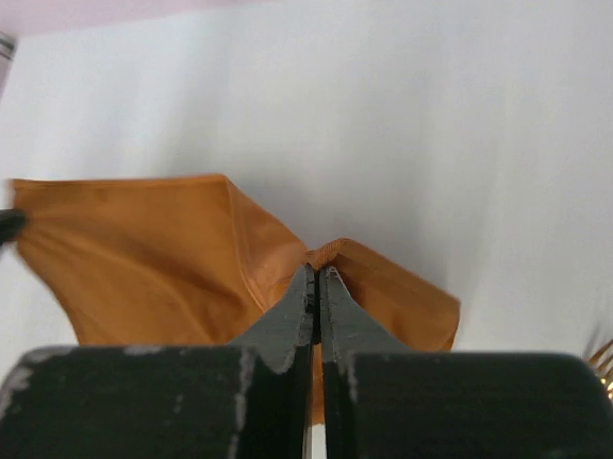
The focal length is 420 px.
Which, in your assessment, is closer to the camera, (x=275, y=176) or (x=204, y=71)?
(x=275, y=176)

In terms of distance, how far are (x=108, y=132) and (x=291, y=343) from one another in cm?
60.7

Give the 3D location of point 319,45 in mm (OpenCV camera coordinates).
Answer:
(16, -216, 482)

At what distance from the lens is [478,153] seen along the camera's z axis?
1.264 ft

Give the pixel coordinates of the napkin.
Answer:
[147,254]

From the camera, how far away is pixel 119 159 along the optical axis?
22.62 inches

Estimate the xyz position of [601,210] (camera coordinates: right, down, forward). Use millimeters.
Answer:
(247, -16, 335)

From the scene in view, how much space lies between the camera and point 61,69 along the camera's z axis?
670 mm

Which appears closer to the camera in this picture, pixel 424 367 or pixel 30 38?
pixel 424 367

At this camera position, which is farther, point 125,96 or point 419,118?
point 125,96

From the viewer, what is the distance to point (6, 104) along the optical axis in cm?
70.8

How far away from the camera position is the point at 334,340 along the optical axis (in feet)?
0.268

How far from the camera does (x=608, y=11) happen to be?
36.3 centimetres

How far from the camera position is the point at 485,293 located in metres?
0.359

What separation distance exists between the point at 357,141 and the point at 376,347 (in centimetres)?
38.1

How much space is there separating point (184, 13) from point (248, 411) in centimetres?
65.4

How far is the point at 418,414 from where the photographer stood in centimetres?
3.0

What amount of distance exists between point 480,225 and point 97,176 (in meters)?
0.502
